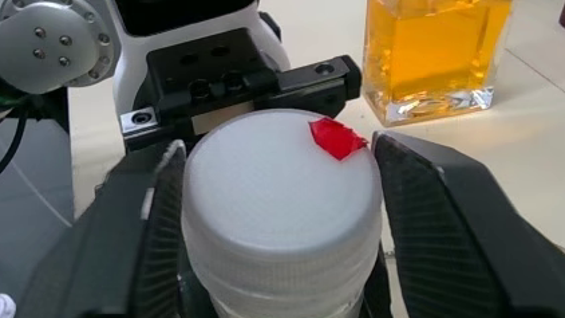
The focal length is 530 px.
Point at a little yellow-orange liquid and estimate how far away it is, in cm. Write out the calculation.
Position in the image: (434, 34)
Edges: (366, 53), (494, 53)
Apparent span = 494 - 366 = 128 px
Actual span ≈ 9.0 cm
Depth = focal length × actual span / apparent span = 530 × 9.0 / 128 = 37.3 cm
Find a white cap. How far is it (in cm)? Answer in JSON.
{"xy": [281, 218], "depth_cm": 9.1}
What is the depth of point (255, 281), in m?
0.09
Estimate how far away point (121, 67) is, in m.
0.16
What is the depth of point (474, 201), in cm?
6.8
